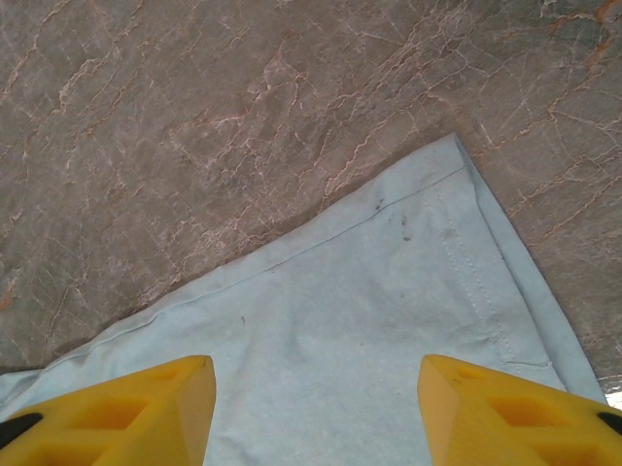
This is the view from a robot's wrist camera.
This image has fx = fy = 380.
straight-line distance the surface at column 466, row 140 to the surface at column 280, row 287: 0.117 m
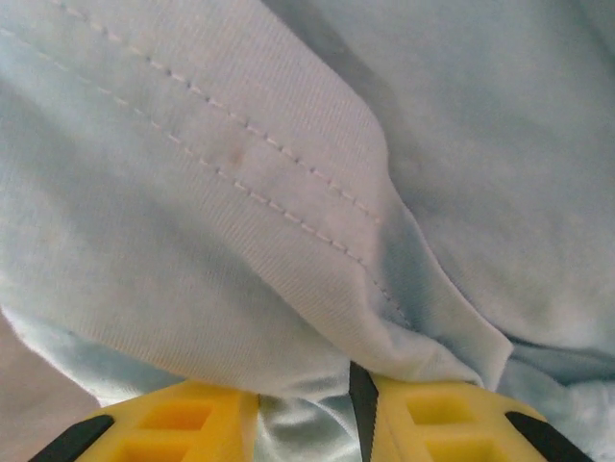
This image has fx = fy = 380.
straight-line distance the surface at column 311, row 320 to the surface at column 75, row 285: 0.045 m
